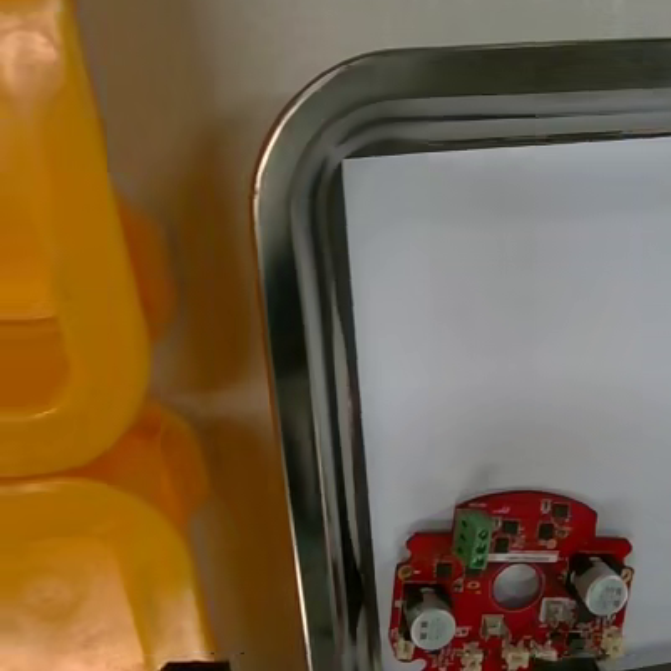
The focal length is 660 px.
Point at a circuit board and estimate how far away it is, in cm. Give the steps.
Pixel: (476, 611)
Opposite edges: (393, 590), (625, 612)
Apparent size = √((625 − 393)² + (612 − 590)²) = 233 px
Actual size ≈ 9.1 cm
Distance from the camera = focal length × actual size / apparent size = 660 × 9.1 / 233 = 25.8 cm
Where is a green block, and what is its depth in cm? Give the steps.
Pixel: (472, 532)
Opposite edges: (467, 569), (476, 511)
Apparent size = √((476 − 467)² + (569 − 511)²) = 59 px
Actual size ≈ 2.1 cm
Distance from the camera = focal length × actual size / apparent size = 660 × 2.1 / 59 = 23.5 cm
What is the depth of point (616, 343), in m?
0.222
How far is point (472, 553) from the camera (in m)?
0.229
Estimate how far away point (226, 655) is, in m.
0.246
